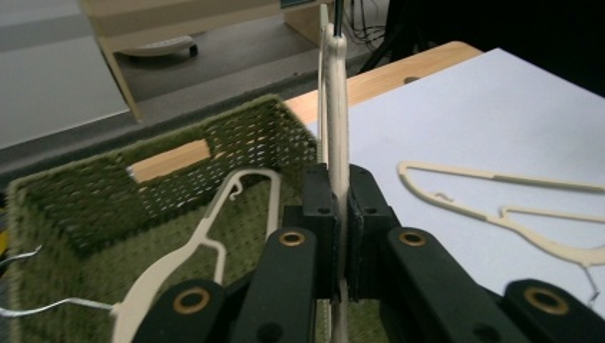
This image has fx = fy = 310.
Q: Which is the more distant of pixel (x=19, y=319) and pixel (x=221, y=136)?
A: pixel (x=221, y=136)
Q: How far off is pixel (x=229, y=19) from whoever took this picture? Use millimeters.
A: 1400 mm
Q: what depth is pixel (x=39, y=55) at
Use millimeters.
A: 1050 mm
